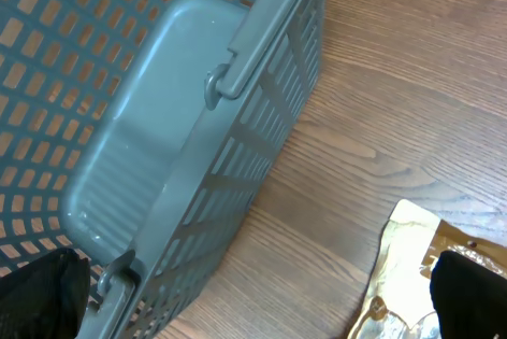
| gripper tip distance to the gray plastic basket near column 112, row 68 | 40.4 cm |
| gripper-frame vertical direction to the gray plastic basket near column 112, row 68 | down |
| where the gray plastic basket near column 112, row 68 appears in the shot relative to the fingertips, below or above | above |
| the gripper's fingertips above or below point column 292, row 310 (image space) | above |
